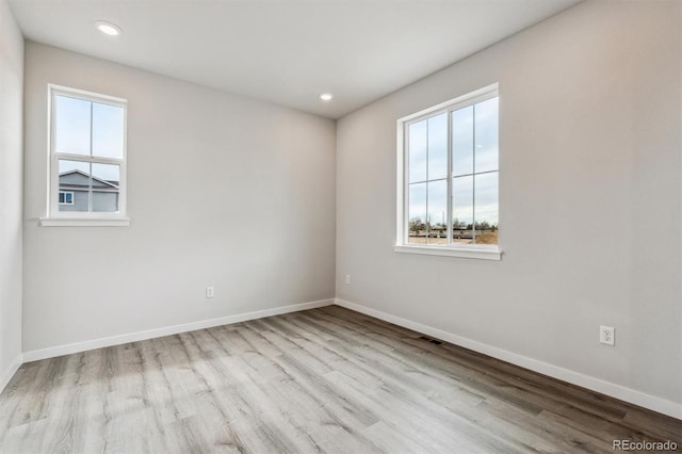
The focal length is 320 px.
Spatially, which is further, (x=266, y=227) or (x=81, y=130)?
(x=266, y=227)

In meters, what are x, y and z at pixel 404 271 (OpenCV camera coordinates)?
(0.73, 0.51, 3.71)

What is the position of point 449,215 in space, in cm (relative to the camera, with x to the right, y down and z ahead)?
(111, -11, 330)

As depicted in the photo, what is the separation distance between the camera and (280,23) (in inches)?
101

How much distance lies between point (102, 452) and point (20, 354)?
1.79m

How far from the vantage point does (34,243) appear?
2771 mm

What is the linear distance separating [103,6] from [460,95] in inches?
119

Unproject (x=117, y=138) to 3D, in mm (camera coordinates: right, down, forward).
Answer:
(-2232, -890, 3211)

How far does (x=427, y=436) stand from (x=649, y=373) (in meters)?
1.50

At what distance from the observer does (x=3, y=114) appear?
7.32 feet

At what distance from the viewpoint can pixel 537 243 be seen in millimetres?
2557

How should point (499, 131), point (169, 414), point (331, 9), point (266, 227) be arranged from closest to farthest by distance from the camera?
point (169, 414), point (331, 9), point (499, 131), point (266, 227)

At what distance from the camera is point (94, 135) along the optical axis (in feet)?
10.2

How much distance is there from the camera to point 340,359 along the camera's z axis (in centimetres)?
278

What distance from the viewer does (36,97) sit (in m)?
2.76

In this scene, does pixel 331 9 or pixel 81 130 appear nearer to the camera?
pixel 331 9

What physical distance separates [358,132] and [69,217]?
10.8 feet

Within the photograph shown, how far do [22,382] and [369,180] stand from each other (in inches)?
147

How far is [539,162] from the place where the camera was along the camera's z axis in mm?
2555

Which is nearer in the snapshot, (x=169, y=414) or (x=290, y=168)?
(x=169, y=414)

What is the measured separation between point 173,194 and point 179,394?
2.06 m

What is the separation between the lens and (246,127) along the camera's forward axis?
156 inches

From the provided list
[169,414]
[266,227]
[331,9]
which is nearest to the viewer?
[169,414]
